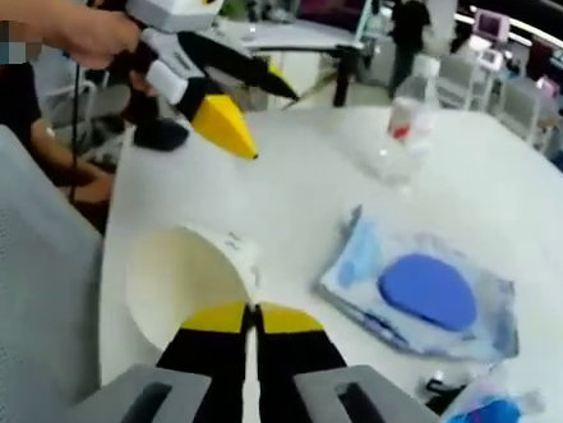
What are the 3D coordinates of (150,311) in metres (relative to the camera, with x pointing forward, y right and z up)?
(0.123, -0.067, -0.054)

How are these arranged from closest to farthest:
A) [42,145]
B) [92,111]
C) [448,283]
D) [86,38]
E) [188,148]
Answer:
[86,38]
[448,283]
[188,148]
[42,145]
[92,111]

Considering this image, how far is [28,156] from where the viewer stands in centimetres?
15.2

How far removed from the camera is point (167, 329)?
0.398 ft

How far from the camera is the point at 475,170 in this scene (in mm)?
426

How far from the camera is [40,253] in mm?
153

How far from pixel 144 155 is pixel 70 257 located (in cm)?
21.1

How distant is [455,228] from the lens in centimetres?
30.2

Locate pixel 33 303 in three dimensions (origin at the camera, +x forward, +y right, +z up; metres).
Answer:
(0.132, -0.183, -0.079)

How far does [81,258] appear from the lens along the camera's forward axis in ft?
0.646

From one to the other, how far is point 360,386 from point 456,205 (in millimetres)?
374

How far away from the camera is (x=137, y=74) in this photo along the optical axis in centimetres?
20.6

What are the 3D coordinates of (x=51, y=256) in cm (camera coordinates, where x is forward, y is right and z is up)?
(16.4, -19.0, -4.5)

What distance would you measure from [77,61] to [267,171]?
264mm

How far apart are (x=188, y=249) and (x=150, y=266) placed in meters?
0.024

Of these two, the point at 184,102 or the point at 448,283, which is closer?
the point at 184,102

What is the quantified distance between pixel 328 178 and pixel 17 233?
1.150 feet

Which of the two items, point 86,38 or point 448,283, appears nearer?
point 86,38

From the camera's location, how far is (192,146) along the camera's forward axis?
381 mm

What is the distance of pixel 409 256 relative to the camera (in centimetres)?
24.8

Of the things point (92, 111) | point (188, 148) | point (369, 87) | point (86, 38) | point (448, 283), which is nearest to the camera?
point (86, 38)

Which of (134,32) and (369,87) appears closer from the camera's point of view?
(134,32)

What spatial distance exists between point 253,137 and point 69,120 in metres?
1.225
